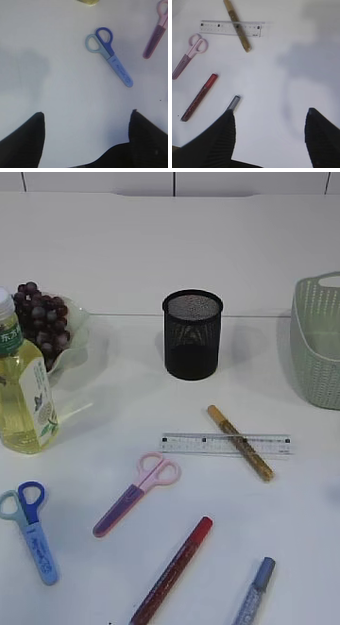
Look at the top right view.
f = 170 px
Right now, the red glue stick located at [199, 97] is 299 millimeters from the gripper tips.
